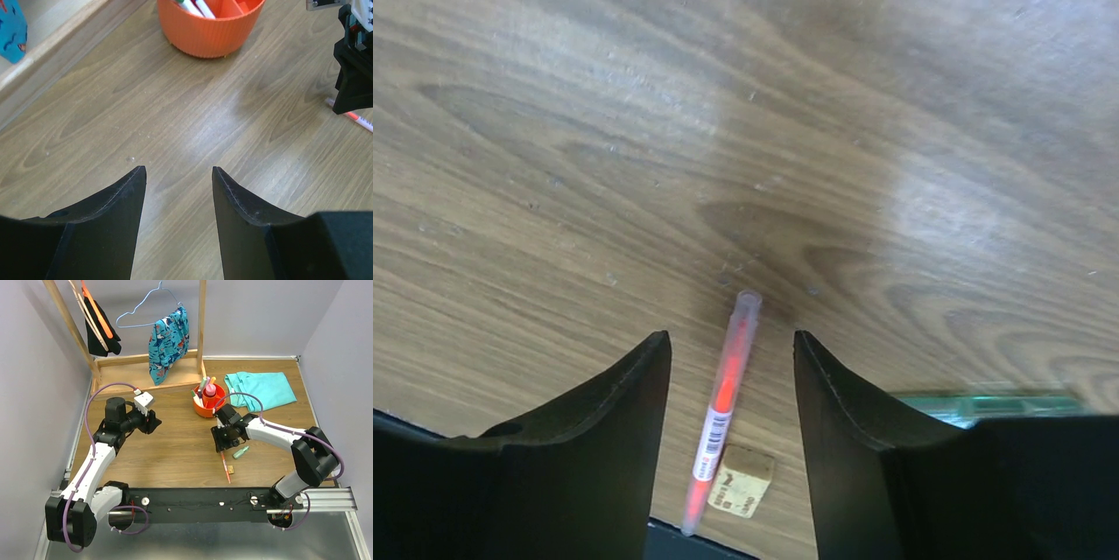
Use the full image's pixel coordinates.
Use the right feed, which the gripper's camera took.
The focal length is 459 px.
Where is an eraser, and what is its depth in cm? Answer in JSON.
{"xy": [744, 481], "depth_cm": 19.6}
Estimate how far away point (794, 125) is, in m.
0.124
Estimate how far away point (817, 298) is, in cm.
15.3
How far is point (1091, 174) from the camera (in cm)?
11.8
